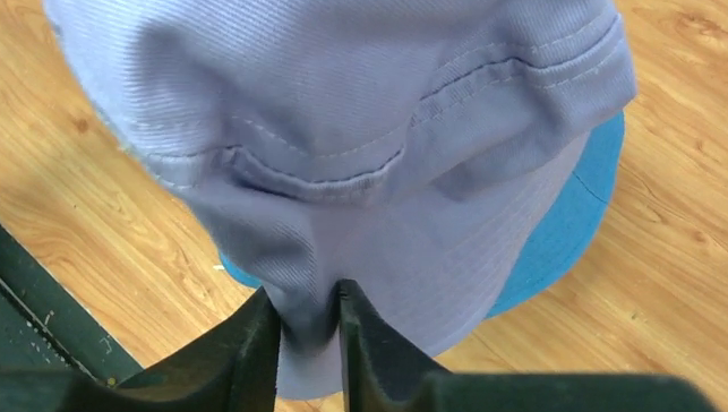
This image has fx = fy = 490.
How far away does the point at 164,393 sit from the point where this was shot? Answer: 0.062m
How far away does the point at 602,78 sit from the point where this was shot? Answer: 0.139m
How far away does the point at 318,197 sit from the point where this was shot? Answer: 0.114m
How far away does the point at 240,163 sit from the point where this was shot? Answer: 0.104m
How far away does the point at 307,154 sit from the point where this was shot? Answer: 0.108m
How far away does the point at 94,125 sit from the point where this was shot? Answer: 0.450m
